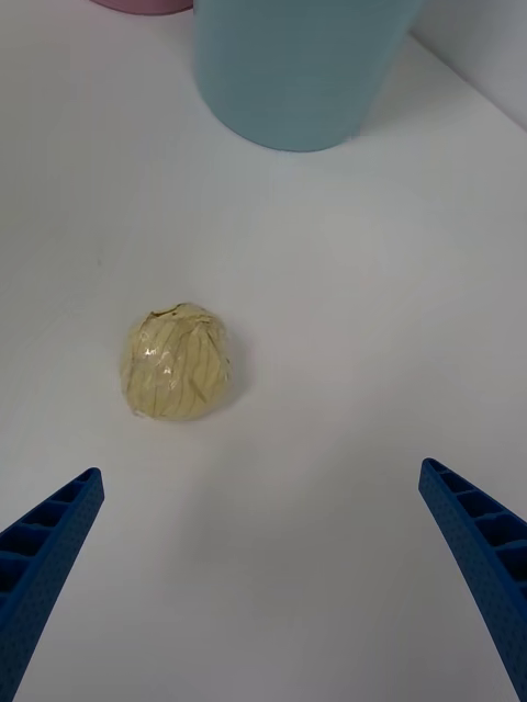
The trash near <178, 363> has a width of 6 cm.
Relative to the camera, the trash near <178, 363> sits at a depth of 22 cm.
